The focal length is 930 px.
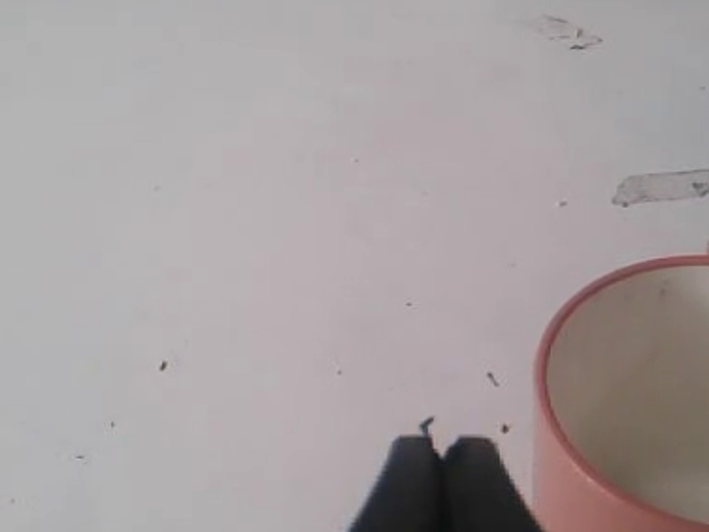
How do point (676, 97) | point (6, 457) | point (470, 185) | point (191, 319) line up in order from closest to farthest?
1. point (6, 457)
2. point (191, 319)
3. point (470, 185)
4. point (676, 97)

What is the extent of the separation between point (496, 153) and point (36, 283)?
0.212 meters

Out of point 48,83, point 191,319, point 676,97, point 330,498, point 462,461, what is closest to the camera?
point 462,461

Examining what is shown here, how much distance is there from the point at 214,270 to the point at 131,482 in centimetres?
10.8

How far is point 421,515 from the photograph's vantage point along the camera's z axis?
0.094m

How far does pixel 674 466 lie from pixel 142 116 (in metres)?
0.346

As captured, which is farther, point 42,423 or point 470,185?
point 470,185

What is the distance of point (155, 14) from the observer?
61.5cm

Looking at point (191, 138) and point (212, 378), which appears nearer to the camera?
point (212, 378)

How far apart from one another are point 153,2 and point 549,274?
0.383 m

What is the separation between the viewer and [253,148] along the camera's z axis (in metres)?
0.469

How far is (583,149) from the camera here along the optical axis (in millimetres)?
428

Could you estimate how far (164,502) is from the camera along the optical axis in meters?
0.304

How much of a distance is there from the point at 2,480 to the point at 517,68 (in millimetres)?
323

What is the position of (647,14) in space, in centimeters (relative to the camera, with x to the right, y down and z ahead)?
(17.1, -14.7, 53.0)

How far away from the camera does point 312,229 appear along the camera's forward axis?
40.8 centimetres

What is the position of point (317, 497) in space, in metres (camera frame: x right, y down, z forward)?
(-0.011, 0.073, 0.296)

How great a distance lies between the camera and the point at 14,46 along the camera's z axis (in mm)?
603

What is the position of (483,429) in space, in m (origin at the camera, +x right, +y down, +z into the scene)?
(0.043, 0.054, 0.307)

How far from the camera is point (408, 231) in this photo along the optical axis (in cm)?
39.7

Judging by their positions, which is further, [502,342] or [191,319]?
[191,319]

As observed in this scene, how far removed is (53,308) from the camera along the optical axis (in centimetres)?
39.0
